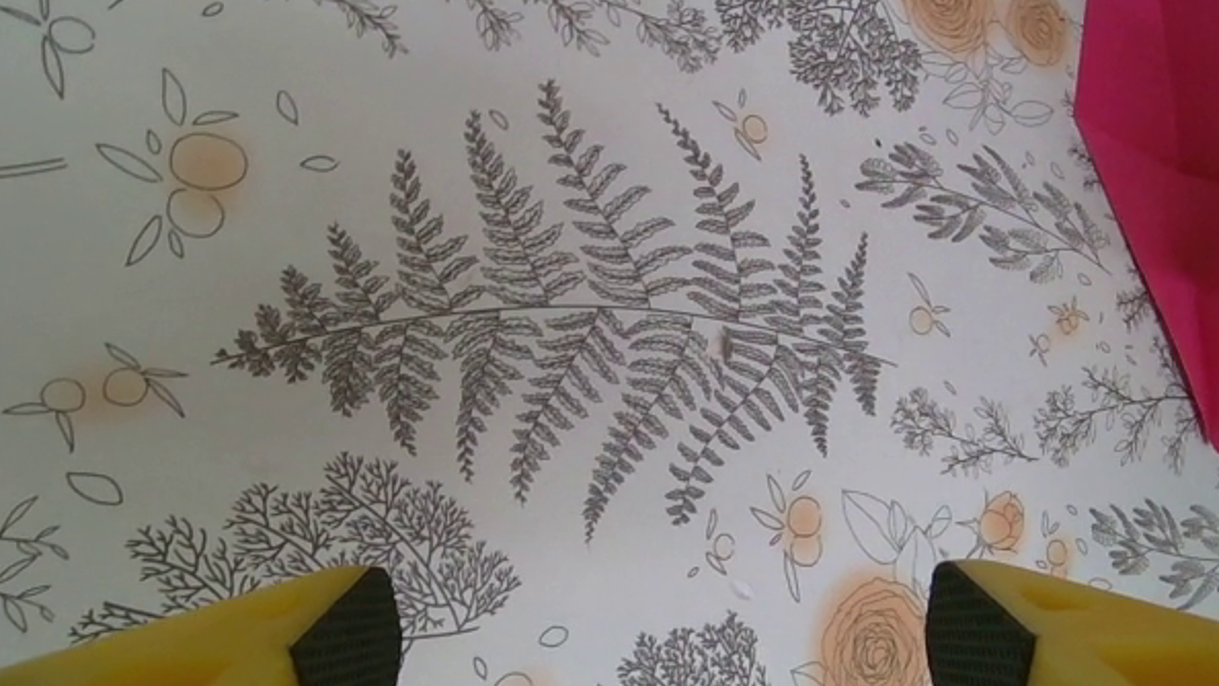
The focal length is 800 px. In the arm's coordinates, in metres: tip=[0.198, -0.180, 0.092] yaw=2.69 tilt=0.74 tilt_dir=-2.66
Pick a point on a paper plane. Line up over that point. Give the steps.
Paper plane: at (1195, 99)
Spot straight below the gripper: (470, 517)
Offset right in the image ~ 0.259 m
Offset up in the image ~ 0.129 m
Image right, in the arm's axes = (cos(yaw), sin(yaw)) = (cos(2.69), sin(2.69)) = (-0.900, 0.436)
Image up, in the arm's axes = (-sin(yaw), cos(yaw)) = (-0.436, -0.900)
Move = offset right * image right + offset up * image up = 0.259 * (-0.900, 0.436) + 0.129 * (-0.436, -0.900) = (-0.289, -0.003) m
Goal = tip + move = (0.198, -0.180) + (-0.289, -0.003) = (-0.091, -0.183) m
Distance to move = sqrt((-0.289)**2 + (-0.003)**2) = 0.289 m
Lined up before moving (within 0.02 m)? 0.289 >= 0.02, so no
